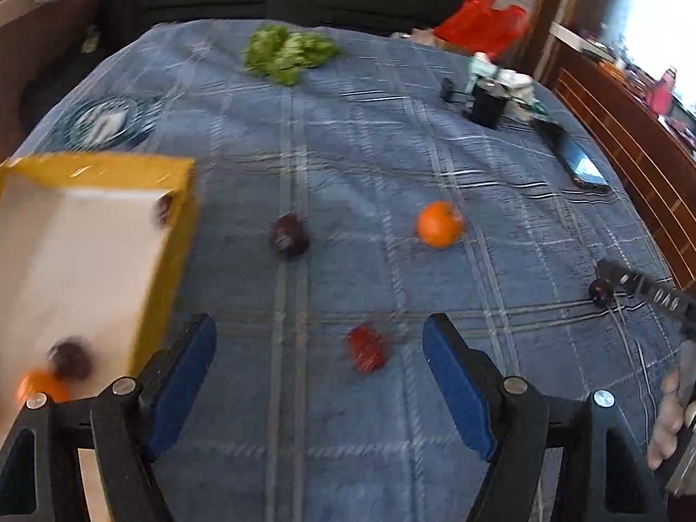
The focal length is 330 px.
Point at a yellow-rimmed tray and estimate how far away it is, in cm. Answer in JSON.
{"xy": [61, 248], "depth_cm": 20.8}
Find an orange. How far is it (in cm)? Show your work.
Location: (440, 221)
Opposite edges: (422, 210), (457, 240)
Apparent span = sqrt((457 - 422)**2 + (240 - 210)**2) = 46 px
True span ~ 3.6 cm
Depth = focal length * true span / apparent span = 330 * 3.6 / 46 = 25.8 cm
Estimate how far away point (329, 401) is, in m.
0.172
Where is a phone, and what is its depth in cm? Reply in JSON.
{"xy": [567, 150], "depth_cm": 37.8}
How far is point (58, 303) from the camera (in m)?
0.180
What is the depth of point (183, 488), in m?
0.126
